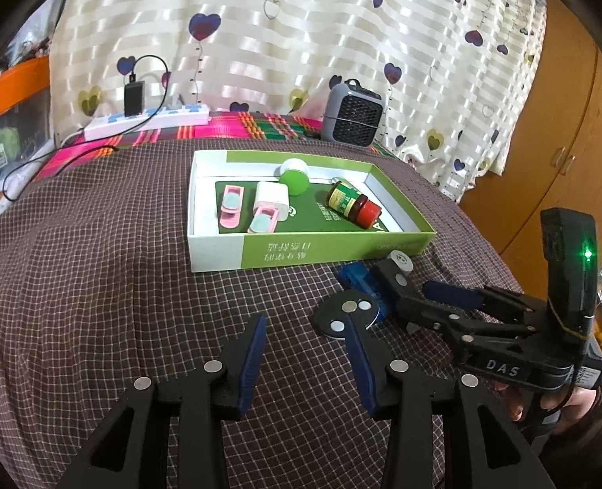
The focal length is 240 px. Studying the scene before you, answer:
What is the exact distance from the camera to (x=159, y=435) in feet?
0.153

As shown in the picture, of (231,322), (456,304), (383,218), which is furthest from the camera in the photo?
(383,218)

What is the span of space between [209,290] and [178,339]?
43mm

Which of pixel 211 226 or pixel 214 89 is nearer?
pixel 211 226

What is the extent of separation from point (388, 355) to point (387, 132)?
2.290ft

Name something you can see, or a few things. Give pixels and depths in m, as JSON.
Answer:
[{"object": "checked cloth", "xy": [108, 285], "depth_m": 0.135}]

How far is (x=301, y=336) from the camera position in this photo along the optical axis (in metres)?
0.154

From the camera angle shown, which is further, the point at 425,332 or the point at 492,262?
the point at 492,262

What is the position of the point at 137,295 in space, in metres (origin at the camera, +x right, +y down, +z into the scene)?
(-0.114, 0.034, 0.138)

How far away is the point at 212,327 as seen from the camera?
142mm

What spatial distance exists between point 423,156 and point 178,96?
75.8cm

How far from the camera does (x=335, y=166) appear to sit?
307mm

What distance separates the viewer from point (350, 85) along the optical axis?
36.9 centimetres

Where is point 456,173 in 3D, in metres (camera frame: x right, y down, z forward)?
(0.605, -0.286, 0.781)

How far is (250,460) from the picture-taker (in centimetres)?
8.7

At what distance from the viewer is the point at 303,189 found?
261 mm

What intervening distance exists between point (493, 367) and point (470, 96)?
81.1 cm

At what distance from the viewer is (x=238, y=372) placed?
0.072 meters
